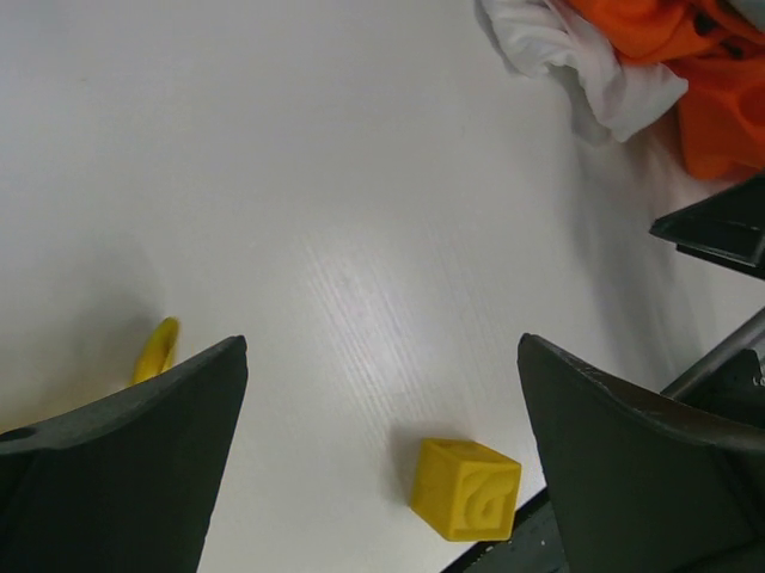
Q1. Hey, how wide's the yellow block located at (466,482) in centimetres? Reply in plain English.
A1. 7.2 cm, roughly.

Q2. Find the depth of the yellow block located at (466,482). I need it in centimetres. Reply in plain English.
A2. I'd say 31.3 cm.

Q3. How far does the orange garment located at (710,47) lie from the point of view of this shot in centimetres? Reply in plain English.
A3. 38.2 cm or so.

